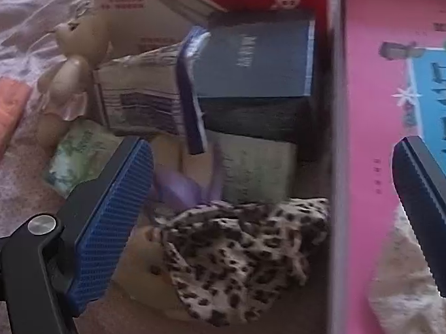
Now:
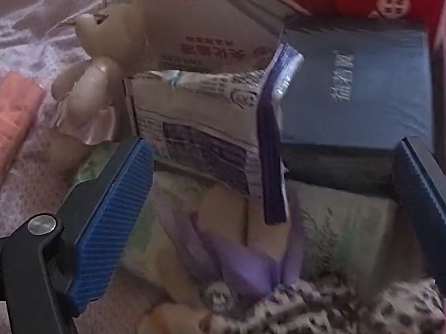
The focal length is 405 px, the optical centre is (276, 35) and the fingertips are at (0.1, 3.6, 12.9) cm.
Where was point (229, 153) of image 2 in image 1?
[162, 104]
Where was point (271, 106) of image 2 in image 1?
[184, 64]
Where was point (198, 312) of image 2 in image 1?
[144, 227]
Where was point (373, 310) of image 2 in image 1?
[269, 214]
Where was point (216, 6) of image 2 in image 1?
[159, 11]
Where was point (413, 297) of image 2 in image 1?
[300, 204]
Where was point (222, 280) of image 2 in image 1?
[162, 202]
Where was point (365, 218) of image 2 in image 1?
[272, 158]
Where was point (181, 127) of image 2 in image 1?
[132, 95]
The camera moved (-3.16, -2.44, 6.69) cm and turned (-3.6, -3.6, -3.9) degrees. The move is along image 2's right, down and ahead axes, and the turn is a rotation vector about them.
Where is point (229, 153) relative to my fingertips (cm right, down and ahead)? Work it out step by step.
Match in image 1: (162, 104)
Lens distortion: small
With the camera's turn undone = (162, 104) rotated by (3.6, 3.6, 3.9) degrees = (186, 70)
Shift in y = 70 − 153 = -83 px
Pixels from centre = 70 − 35 = 35 px
Depth = (focal length × move down − pixels from centre × move ahead) / shift = (405 × (-2.44) − 35 × 6.69) / (-83) = (-988.2 − 234.15) / (-83) = -1222.35 / (-83) = 14.7 cm
Right of the camera ≈ -1.8 cm
Down from the camera ≈ 4.4 cm
Offset = (right, down, depth) − fingertips = (-1.8, 4.4, 14.7) − (0.1, 3.6, 12.9) = (-1.9, 0.8, 1.8) cm
Between the fingers? no
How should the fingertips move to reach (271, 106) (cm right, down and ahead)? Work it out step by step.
Match in image 1: (184, 64)
Lens distortion: small
With the camera's turn undone = (184, 64) rotated by (3.6, 3.6, 3.9) degrees = (210, 33)
Shift in y = 33 − 106 = -73 px
Pixels from centre = 33 − 35 = -2 px
Depth = (focal length × move down − pixels from centre × move ahead) / shift = (405 × (-2.44) − (-2) × 6.69) / (-73) = (-988.2 − (-13.38)) / (-73) = -974.82 / (-73) = 13.4 cm
Right of the camera = (x − centre x) × depth / focal length = (271 − 276) × 13.4 / 405 = -0.2 cm
Down from the camera = (y − centre y) × depth / focal length = (106 − 35) × 13.4 / 405 = 2.3 cm
Offset = (right, down, depth) − fingertips = (-0.2, 2.3, 13.4) − (0.1, 3.6, 12.9) = (-0.3, -1.3, 0.5) cm
Between the fingers? maybe
